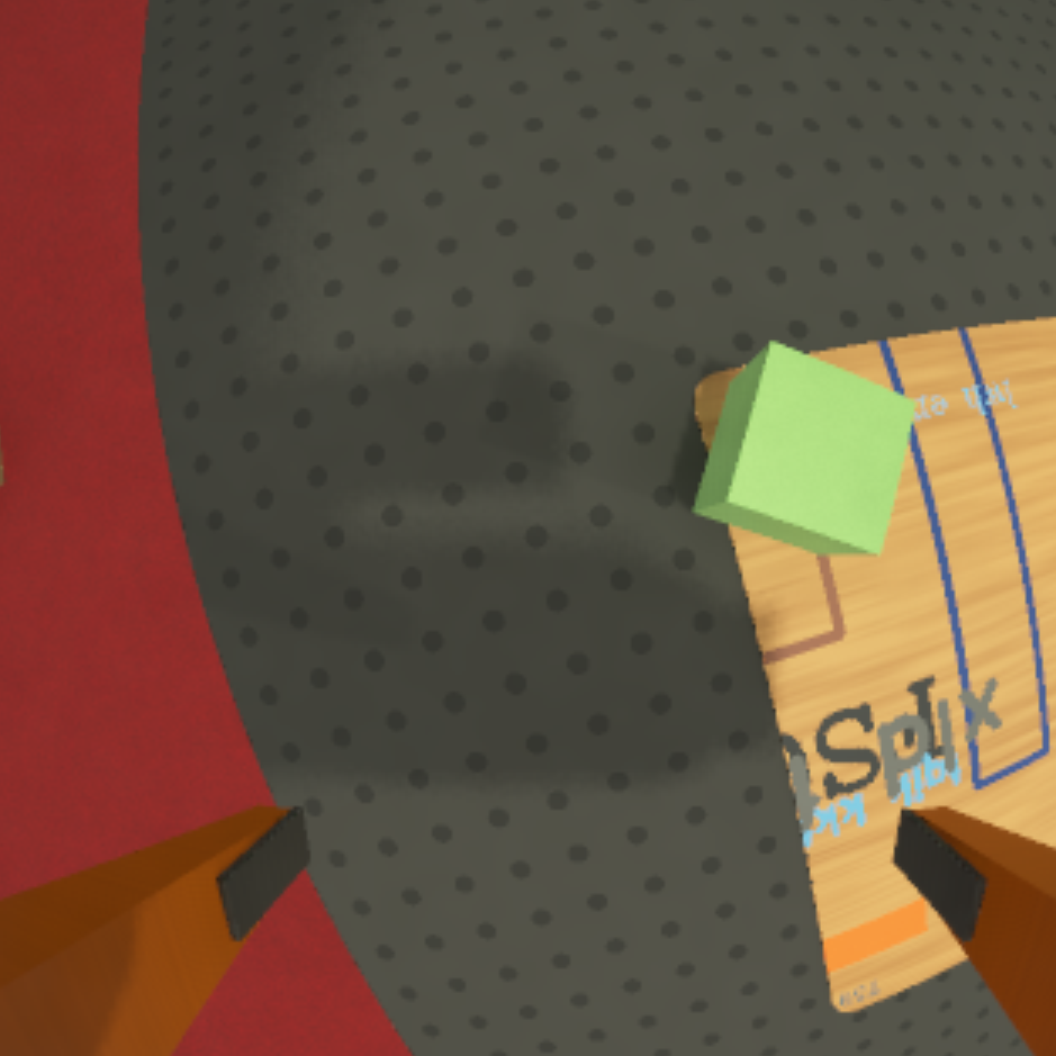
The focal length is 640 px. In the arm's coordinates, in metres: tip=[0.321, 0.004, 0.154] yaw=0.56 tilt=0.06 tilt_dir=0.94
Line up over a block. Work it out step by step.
Block: pixel (808, 453)
Where the gripper would land: (588, 739)
Offset right in the picture ~ 0.042 m
Offset up in the picture ~ 0.067 m
Picture right, in the arm's axes = (cos(yaw), sin(yaw)) = (cos(0.56), sin(0.56)) = (0.847, 0.531)
Picture up, in the arm's axes = (-sin(yaw), cos(yaw)) = (-0.531, 0.847)
Move = offset right * picture right + offset up * picture up = 0.042 * (0.847, 0.531) + 0.067 * (-0.531, 0.847) = (0.000, 0.079) m
Target = tip + move = (0.321, 0.004) + (0.000, 0.079) = (0.321, 0.083) m
Length of the move = sqrt(0.000**2 + 0.079**2) = 0.079 m
Lined up before the move (within 0.02 m)? 0.079 >= 0.02, so no
